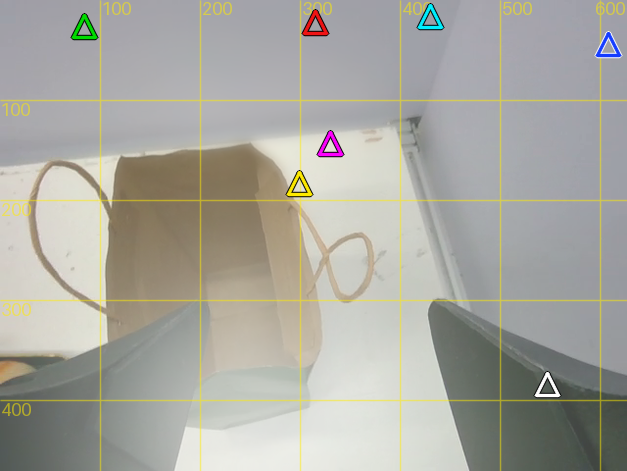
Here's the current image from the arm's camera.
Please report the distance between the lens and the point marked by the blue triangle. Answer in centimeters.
31 cm
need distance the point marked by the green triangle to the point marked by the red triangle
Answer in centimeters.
30 cm
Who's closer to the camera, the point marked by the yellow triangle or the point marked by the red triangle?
The point marked by the red triangle
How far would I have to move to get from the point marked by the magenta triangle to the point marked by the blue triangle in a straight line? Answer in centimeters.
42 cm
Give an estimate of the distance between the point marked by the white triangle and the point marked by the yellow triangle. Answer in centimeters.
57 cm
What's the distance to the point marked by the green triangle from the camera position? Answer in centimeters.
48 cm
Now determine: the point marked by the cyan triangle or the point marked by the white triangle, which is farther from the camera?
The point marked by the cyan triangle
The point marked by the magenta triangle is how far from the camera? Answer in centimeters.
66 cm
